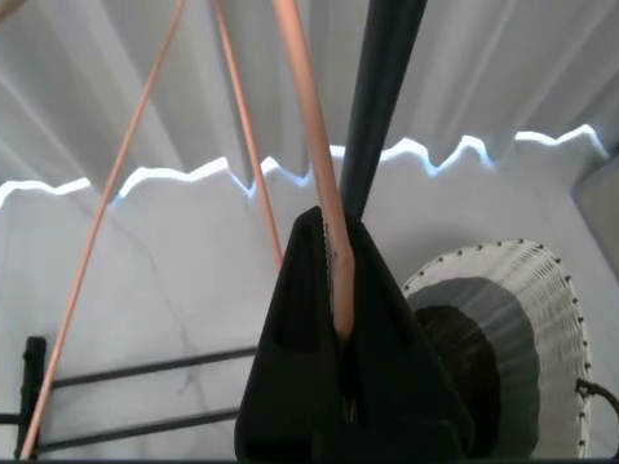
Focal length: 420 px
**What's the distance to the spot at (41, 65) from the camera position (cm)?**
Depth: 85.8 cm.

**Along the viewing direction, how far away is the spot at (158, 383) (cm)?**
105.1 cm.

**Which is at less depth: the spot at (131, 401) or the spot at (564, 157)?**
The spot at (131, 401), it seems.

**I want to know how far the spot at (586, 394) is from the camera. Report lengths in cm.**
The camera is 65.0 cm from the spot at (586, 394).

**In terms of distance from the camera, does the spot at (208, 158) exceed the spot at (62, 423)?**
yes

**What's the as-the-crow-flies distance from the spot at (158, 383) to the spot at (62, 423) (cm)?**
Approximately 24.7 cm.

